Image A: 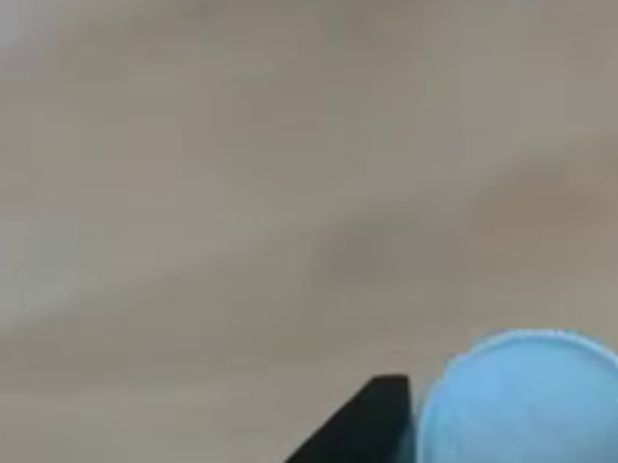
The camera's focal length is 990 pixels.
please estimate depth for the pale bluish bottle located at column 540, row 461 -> 0.097 metres.
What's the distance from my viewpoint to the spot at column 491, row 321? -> 0.260 metres.
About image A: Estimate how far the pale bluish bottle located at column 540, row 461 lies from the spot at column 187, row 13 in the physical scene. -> 0.233 metres.
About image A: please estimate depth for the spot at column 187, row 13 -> 0.305 metres.
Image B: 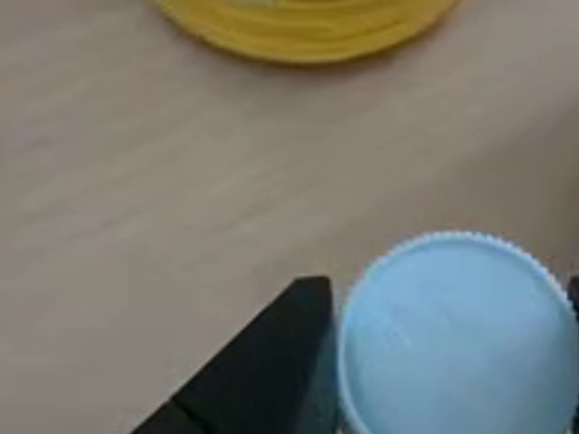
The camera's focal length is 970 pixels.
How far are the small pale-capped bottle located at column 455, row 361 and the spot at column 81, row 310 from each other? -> 0.086 metres.
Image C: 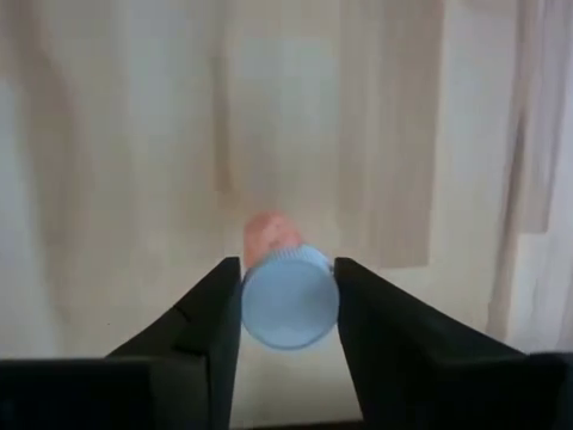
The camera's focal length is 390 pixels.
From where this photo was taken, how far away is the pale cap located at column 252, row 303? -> 0.100 metres.
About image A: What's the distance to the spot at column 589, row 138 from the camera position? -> 0.286 metres.
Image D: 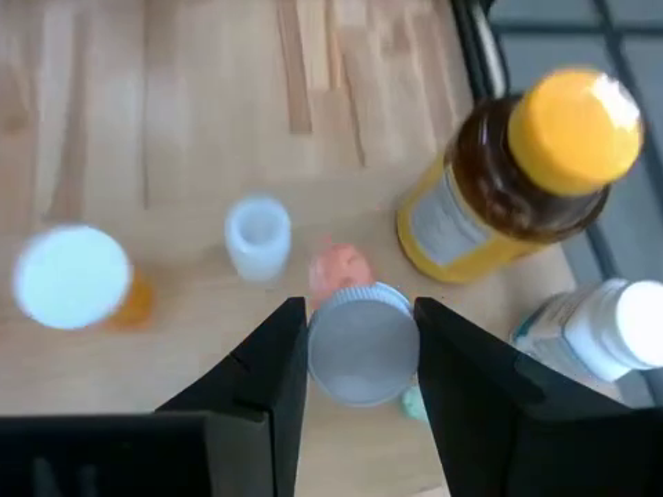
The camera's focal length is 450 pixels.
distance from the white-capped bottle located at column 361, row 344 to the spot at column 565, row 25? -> 1.964 metres.
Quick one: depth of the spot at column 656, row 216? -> 1.469 metres.
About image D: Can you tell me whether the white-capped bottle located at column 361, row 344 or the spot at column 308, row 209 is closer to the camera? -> The white-capped bottle located at column 361, row 344.
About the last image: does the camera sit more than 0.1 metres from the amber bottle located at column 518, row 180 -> Yes.
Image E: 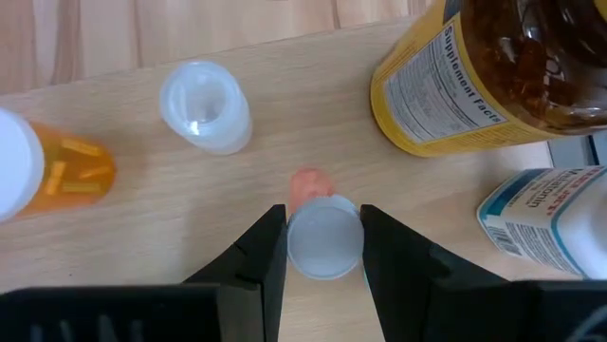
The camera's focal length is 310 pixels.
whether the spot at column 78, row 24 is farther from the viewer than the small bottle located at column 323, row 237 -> Yes.
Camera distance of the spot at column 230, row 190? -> 0.181 metres.
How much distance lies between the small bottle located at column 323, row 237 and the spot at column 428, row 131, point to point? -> 0.075 metres.
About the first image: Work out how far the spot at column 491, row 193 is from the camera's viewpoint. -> 0.278 metres.
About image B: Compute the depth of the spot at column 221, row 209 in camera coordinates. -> 0.173 metres.
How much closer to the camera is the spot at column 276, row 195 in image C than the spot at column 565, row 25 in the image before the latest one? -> 1.477 metres.
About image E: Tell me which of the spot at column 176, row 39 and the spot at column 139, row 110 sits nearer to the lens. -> The spot at column 139, row 110.
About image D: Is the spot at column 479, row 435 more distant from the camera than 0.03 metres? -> Yes.
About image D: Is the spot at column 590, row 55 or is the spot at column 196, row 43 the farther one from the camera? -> The spot at column 590, row 55.
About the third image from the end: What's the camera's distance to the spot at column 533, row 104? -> 0.180 metres.
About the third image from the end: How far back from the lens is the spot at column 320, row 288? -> 0.100 metres.
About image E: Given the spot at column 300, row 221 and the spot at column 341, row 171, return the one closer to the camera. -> The spot at column 300, row 221.
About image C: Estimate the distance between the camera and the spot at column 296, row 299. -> 0.100 metres.
